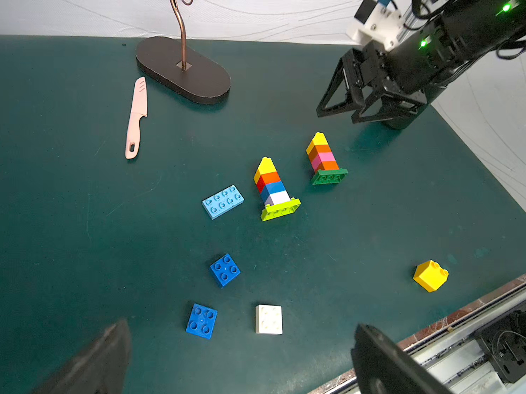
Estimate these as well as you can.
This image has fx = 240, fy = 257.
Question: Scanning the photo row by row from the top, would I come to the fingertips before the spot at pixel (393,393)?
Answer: yes

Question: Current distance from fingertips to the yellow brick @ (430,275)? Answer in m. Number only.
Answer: 0.426

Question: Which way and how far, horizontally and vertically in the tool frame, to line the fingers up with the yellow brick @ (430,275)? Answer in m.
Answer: right by 0.307 and down by 0.181

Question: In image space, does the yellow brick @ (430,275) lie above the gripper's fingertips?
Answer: yes

